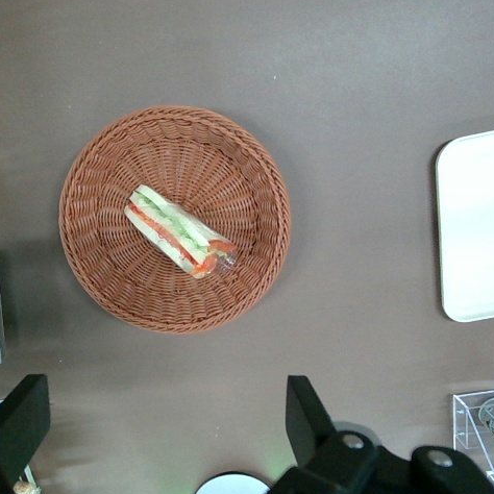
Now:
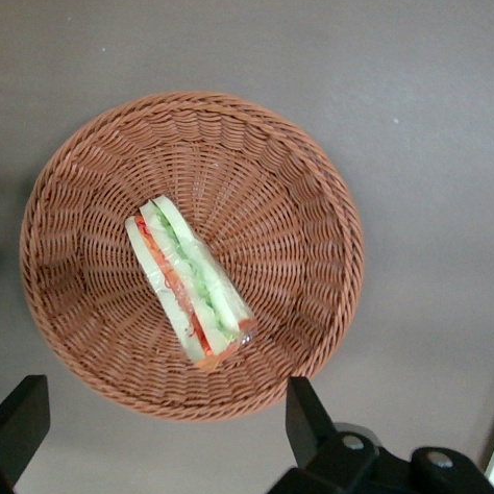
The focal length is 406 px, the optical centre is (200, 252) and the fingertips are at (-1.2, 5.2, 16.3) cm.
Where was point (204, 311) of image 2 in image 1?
[185, 242]
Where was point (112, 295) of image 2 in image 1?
[134, 264]
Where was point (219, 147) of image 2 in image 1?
[165, 140]
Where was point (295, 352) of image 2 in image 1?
[266, 255]
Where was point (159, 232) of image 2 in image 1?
[146, 208]
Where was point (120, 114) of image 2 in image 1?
[94, 143]
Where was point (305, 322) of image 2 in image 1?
[266, 233]
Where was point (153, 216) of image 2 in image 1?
[139, 199]
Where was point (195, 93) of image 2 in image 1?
[134, 113]
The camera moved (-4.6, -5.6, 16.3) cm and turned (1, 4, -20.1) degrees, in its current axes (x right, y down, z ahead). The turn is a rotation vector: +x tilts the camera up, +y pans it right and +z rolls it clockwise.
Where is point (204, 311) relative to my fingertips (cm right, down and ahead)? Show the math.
In image 1: (185, 242)
Lens distortion: small
Corrected for the turn = (185, 242) rotated by (-1, -4, 20.1) degrees = (160, 239)
Parallax in y = 239 − 311 = -72 px
Pixels from centre = 239 − 252 = -13 px
Depth = (focal length × move down − pixels from centre × move ahead) ÷ parallax = (406 × (-5.6) − (-13) × 16.3) ÷ (-72) = (-2273.6 − (-211.9)) ÷ (-72) = -2061.7 ÷ (-72) = 28.6 cm
Right of the camera = (x − centre x) × depth ÷ focal length = (204 − 200) × 28.6 ÷ 406 = 0.3 cm
Down from the camera = (y − centre y) × depth ÷ focal length = (311 − 252) × 28.6 ÷ 406 = 4.2 cm
Offset = (right, down, depth) − fingertips = (0.3, 4.2, 28.6) − (-1.2, 5.2, 16.3) = (1.5, -1.0, 12.3) cm
Between the fingers? no
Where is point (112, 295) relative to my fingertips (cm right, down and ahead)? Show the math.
In image 1: (134, 264)
Lens distortion: small
Corrected for the turn = (134, 264) rotated by (-1, -4, 20.1) degrees = (104, 242)
Parallax in y = 242 − 295 = -53 px
Pixels from centre = 242 − 252 = -10 px
Depth = (focal length × move down − pixels from centre × move ahead) ÷ parallax = (406 × (-5.6) − (-10) × 16.3) ÷ (-53) = (-2273.6 − (-163)) ÷ (-53) = -2110.6 ÷ (-53) = 39.8 cm
Right of the camera = (x − centre x) × depth ÷ focal length = (112 − 200) × 39.8 ÷ 406 = -8.6 cm
Down from the camera = (y − centre y) × depth ÷ focal length = (295 − 252) × 39.8 ÷ 406 = 4.2 cm
Offset = (right, down, depth) − fingertips = (-8.6, 4.2, 39.8) − (-1.2, 5.2, 16.3) = (-7.4, -1.0, 23.5) cm
Between the fingers? no
